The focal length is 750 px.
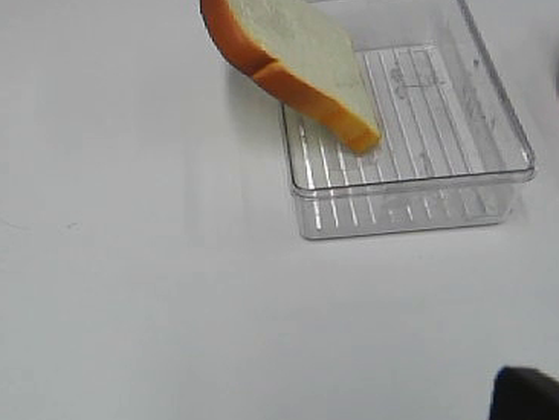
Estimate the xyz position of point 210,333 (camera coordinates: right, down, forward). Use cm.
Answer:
(-3.8, 6.8, 40.8)

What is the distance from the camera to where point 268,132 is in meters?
0.514

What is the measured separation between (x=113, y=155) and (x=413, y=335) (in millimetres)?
229

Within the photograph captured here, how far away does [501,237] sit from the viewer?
0.453 metres

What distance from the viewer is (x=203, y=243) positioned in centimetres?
45.1

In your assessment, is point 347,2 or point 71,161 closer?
point 71,161

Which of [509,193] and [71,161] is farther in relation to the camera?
[71,161]

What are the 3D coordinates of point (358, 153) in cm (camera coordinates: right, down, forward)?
(5.0, -3.6, 49.5)

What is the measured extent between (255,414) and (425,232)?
15.3 cm

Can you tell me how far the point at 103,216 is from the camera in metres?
0.465

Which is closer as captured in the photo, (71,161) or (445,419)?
(445,419)

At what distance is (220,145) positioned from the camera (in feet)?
1.661

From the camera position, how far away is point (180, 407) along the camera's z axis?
1.243 ft

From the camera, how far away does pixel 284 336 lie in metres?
0.408

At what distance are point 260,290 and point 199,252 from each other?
0.151ft

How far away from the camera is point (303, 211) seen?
1.441 feet

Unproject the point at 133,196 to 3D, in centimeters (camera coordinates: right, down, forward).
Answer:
(-9.3, -0.9, 47.7)

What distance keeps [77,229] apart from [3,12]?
255 millimetres

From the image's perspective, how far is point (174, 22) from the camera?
597 millimetres

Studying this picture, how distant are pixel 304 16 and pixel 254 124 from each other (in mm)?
78

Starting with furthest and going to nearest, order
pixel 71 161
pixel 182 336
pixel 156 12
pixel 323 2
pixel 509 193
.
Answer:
pixel 156 12, pixel 323 2, pixel 71 161, pixel 509 193, pixel 182 336

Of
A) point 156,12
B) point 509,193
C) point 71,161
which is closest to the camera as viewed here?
point 509,193

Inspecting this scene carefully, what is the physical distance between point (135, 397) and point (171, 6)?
0.348 meters
